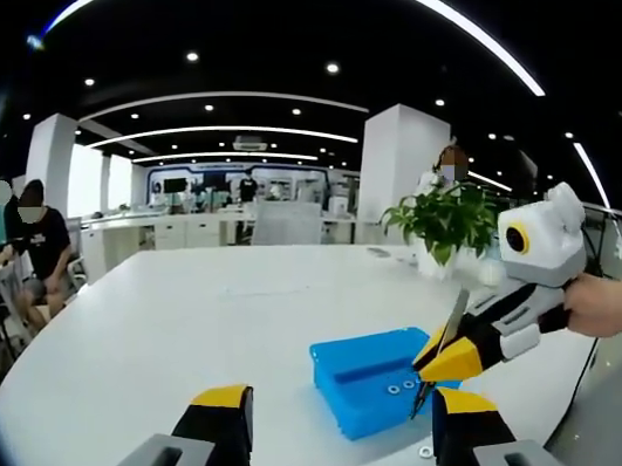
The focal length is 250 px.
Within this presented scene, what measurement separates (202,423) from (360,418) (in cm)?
16.7

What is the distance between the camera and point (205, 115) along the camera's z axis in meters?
3.946

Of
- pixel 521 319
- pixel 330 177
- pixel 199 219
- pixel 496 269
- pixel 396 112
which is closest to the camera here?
pixel 521 319

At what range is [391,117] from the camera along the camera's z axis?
9.875 ft

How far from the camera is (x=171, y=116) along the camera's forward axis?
3671 mm

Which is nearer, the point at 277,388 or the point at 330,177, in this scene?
the point at 277,388

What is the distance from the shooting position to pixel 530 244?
13.5 centimetres

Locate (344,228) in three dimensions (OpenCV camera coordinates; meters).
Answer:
(0.514, -0.064, 3.738)

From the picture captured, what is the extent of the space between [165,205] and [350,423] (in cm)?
559.0

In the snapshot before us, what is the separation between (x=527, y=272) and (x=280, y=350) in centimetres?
33.9

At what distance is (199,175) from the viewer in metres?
5.153

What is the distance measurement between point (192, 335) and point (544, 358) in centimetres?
64.2

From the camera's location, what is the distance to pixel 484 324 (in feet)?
0.473

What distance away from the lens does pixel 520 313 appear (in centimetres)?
12.7

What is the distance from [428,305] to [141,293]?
723mm

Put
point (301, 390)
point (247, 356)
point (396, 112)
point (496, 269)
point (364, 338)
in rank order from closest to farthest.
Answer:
1. point (301, 390)
2. point (364, 338)
3. point (247, 356)
4. point (496, 269)
5. point (396, 112)

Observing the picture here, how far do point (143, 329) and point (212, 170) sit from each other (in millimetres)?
5461

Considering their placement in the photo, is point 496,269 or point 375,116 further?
point 375,116

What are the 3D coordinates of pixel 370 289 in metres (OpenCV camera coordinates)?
(0.157, 0.149, 0.624)

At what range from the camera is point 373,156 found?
3453 millimetres

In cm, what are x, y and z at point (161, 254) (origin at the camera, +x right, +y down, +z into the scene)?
(-64.0, 6.6, 90.9)

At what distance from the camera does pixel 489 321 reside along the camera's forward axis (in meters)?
0.157

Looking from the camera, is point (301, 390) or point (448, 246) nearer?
point (301, 390)
